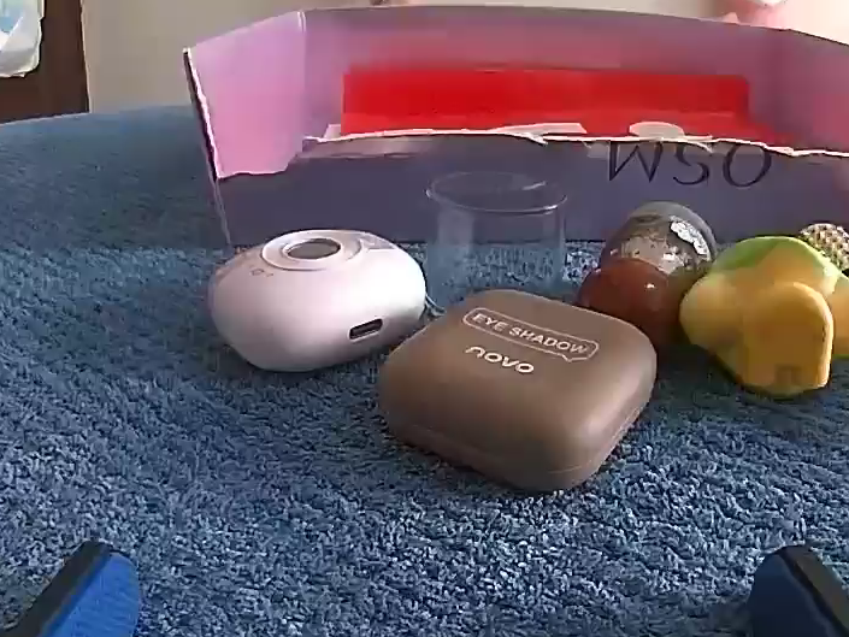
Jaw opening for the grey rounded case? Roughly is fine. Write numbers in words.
Five centimetres.
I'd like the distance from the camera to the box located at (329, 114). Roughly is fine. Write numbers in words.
Forty-three centimetres.
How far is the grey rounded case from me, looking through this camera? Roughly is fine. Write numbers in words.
Fourteen centimetres.
